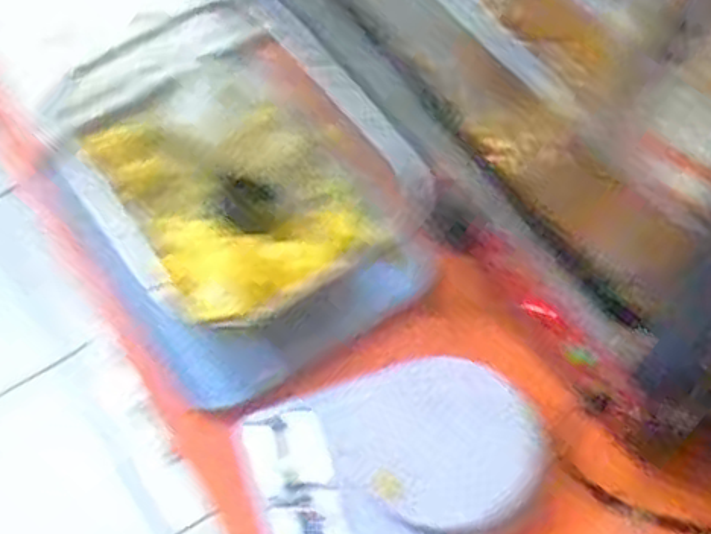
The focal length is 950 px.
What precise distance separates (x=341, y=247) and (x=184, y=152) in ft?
0.51

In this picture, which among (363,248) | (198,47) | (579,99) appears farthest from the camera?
(198,47)

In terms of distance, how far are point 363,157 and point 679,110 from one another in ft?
0.80

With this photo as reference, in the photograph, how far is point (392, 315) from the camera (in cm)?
66.3

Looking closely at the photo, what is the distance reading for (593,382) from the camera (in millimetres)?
621

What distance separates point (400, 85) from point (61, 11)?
1.268 feet

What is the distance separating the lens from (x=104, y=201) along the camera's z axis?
0.71m

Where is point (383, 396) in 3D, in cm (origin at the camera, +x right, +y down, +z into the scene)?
(1.9, 8.8, 64.7)

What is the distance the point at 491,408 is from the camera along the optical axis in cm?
63.5

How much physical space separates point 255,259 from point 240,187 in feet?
0.32

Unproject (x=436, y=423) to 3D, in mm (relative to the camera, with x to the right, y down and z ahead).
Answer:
(55, 105, 635)

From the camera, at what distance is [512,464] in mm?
627

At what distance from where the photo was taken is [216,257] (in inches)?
25.51

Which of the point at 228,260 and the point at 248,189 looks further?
the point at 248,189

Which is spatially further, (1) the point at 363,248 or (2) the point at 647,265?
(1) the point at 363,248

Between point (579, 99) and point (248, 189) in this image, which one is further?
point (248, 189)

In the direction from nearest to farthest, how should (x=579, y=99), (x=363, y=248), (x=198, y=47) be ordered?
(x=579, y=99) < (x=363, y=248) < (x=198, y=47)

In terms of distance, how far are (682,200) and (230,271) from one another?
0.29 meters

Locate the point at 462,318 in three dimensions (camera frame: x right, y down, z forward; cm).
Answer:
(7.3, 3.5, 64.9)

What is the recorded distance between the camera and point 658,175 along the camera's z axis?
585 mm

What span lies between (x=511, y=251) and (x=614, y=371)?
104 mm

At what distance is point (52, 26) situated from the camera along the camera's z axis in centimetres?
93.3

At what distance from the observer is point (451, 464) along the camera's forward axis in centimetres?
62.8
